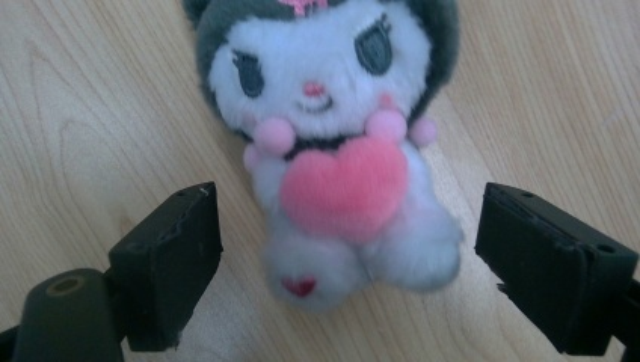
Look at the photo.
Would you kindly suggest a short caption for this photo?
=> Plush toy between gripper jaws
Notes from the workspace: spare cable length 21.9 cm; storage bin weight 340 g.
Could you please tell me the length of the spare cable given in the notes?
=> The spare cable is 21.9 cm long.
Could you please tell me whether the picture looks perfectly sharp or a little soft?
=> A little soft and blurry
Find the depth of the plush toy at (340,142).
=> About 0.090 meters.
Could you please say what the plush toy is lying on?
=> A light wood-grain surface
